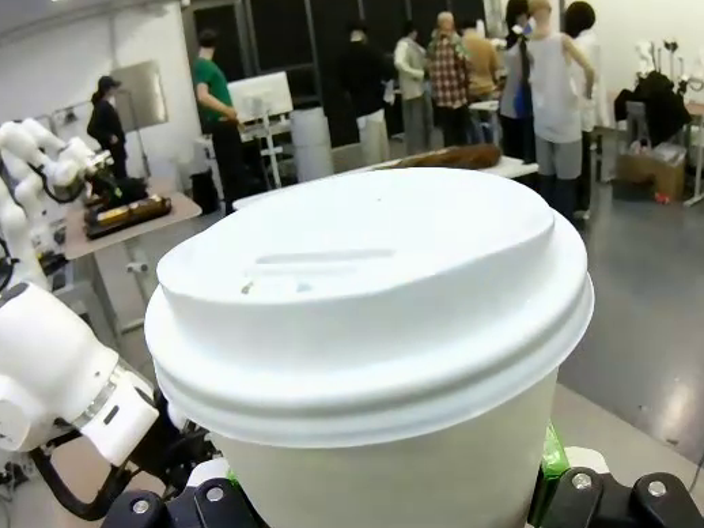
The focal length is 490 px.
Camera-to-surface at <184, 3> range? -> 537 cm.
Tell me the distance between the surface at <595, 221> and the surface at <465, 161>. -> 221 cm.
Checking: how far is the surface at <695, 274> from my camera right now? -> 263 cm.
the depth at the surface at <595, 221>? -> 363 cm.
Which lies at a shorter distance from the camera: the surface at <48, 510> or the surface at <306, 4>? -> The surface at <48, 510>.
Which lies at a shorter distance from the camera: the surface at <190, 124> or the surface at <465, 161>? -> The surface at <465, 161>.
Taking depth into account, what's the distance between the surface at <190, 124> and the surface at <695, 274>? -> 568 cm.
